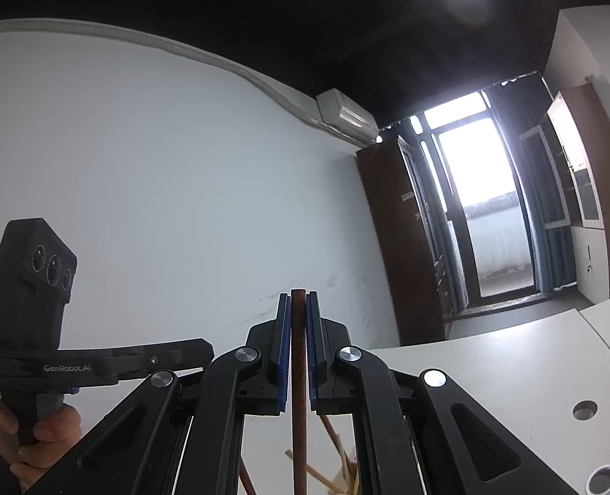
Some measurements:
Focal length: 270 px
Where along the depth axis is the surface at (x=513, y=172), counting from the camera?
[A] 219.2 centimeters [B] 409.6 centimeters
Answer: A
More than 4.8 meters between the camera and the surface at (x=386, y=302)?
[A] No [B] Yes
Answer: A
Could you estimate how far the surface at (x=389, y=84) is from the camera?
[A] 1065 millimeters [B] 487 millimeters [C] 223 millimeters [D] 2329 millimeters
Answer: D
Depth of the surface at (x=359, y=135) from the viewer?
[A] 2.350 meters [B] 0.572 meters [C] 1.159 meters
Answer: A
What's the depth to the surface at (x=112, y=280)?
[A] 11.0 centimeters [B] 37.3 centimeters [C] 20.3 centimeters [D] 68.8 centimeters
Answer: D
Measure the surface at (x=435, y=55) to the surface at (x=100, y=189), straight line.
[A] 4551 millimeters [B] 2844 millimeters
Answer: B
